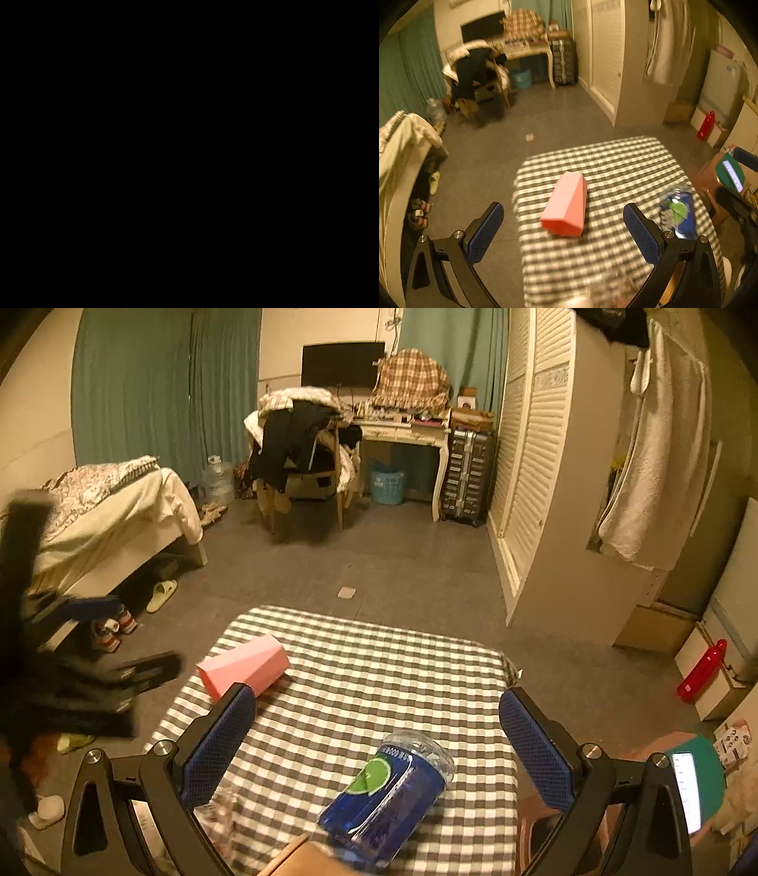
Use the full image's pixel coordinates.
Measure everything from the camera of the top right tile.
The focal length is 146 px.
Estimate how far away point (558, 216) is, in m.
0.180
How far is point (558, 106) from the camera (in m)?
1.527
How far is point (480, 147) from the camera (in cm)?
115.7
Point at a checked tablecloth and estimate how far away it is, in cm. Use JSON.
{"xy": [616, 166], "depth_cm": 30.5}
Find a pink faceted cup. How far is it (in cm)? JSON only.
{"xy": [566, 206], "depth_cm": 19.2}
